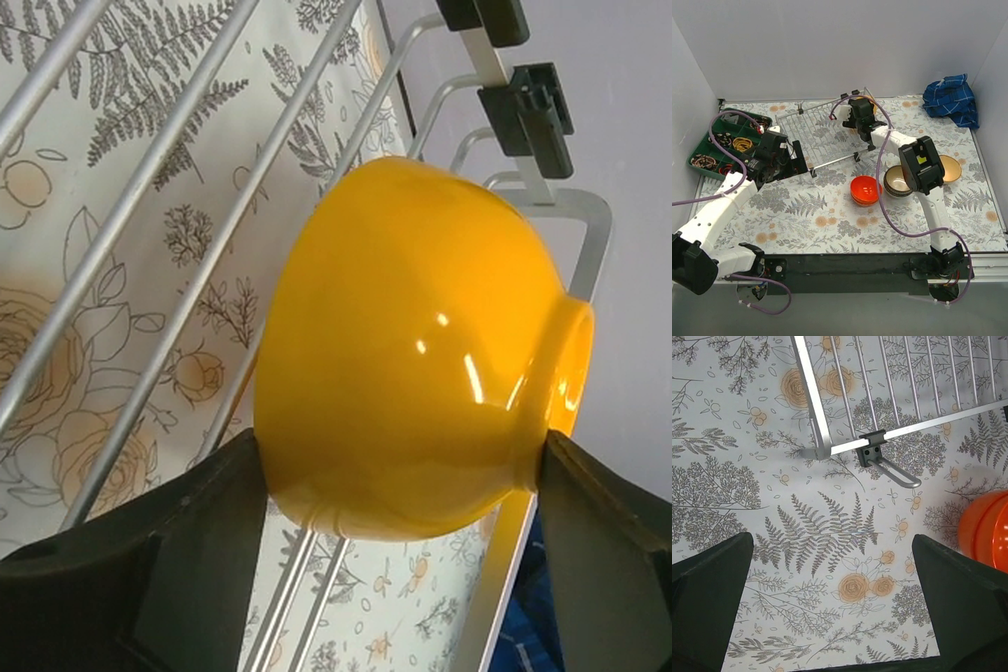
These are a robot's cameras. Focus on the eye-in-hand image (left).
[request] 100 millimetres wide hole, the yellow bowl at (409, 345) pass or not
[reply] yes
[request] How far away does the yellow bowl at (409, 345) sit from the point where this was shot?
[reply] 0.119 metres
